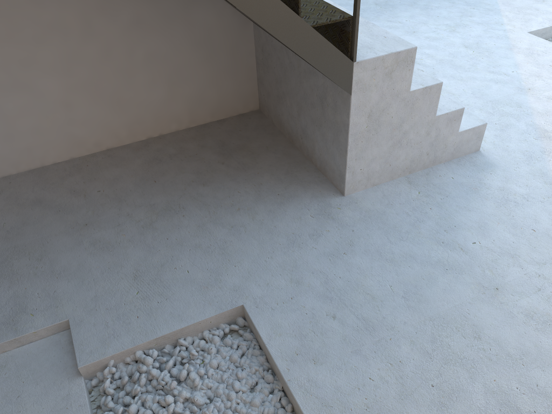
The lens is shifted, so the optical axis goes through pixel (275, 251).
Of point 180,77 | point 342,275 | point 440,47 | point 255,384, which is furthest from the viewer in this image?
point 440,47

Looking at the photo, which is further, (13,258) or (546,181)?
(546,181)

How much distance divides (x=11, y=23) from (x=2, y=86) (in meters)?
0.33

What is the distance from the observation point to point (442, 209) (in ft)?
8.09

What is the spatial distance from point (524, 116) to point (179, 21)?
226 cm

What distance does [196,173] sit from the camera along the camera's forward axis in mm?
2803

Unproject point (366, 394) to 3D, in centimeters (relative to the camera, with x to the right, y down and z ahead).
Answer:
(33, 52, 174)

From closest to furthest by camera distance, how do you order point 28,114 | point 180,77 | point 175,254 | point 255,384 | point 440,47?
1. point 255,384
2. point 175,254
3. point 28,114
4. point 180,77
5. point 440,47

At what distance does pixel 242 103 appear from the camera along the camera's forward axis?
326 centimetres

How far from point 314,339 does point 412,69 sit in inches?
52.9

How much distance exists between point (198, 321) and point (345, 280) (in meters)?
0.67

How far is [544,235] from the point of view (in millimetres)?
2293

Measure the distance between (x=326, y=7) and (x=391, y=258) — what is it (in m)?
1.14

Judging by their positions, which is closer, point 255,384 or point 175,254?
point 255,384

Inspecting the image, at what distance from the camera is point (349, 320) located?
78.0 inches

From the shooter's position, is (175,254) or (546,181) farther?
(546,181)

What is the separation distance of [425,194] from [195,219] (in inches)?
48.8

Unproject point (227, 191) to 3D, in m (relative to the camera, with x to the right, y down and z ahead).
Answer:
(-0.27, -0.34, 2.67)

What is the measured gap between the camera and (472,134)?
2.72 metres

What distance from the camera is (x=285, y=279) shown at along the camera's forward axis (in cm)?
216

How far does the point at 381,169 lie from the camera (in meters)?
2.58

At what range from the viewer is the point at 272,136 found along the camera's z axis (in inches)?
121

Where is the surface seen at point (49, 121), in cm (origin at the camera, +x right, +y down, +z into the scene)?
(-133, -76, 279)
